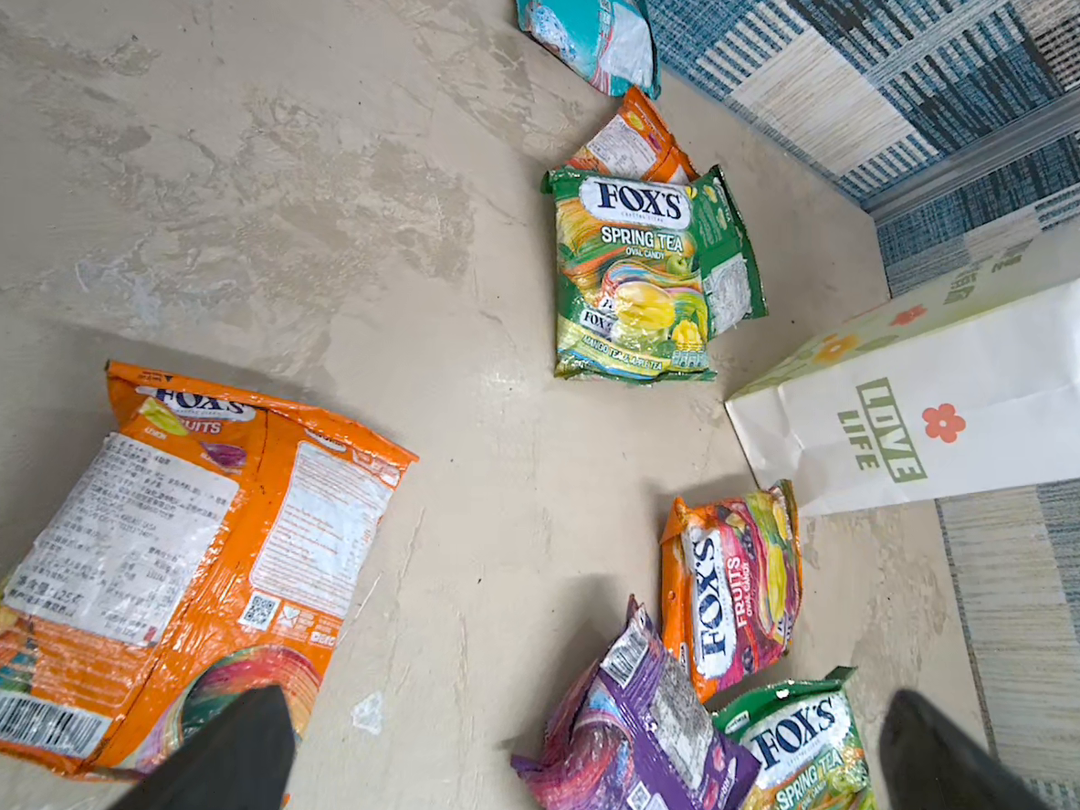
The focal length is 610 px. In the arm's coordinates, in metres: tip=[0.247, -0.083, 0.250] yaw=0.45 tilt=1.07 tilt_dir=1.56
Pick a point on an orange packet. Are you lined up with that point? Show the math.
Orange packet: at (174, 598)
Going straight down, the gripper lands at: (239, 696)
Gap right in the picture: about -0.037 m
Gap up in the picture: about 0.031 m
Picture right, in the arm's axes = (cos(yaw), sin(yaw)) = (cos(0.45), sin(0.45)) = (0.900, 0.435)
Picture up, in the arm's axes = (-sin(yaw), cos(yaw)) = (-0.435, 0.900)
Move = gap right * picture right + gap up * picture up = -0.037 * (0.900, 0.435) + 0.031 * (-0.435, 0.900) = (-0.047, 0.012) m
Goal = tip + move = (0.247, -0.083) + (-0.047, 0.012) = (0.200, -0.071) m
Length of the move = sqrt((-0.047)^2 + 0.012^2) = 0.049 m
Lined up (within 0.02 m)? 0.049 >= 0.02, so no
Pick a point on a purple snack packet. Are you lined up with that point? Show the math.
Purple snack packet: at (637, 781)
Going straight down, the gripper lands at: (239, 696)
Gap right in the picture: about 0.196 m
Gap up in the picture: about -0.042 m
Picture right, in the arm's axes = (cos(yaw), sin(yaw)) = (cos(0.45), sin(0.45)) = (0.900, 0.435)
Picture up, in the arm's axes = (-sin(yaw), cos(yaw)) = (-0.435, 0.900)
Move = gap right * picture right + gap up * picture up = 0.196 * (0.900, 0.435) + (-0.042) * (-0.435, 0.900) = (0.195, 0.047) m
Goal = tip + move = (0.247, -0.083) + (0.195, 0.047) = (0.442, -0.036) m
Length of the move = sqrt(0.195^2 + 0.047^2) = 0.201 m
Lined up (within 0.02 m)? 0.201 >= 0.02, so no
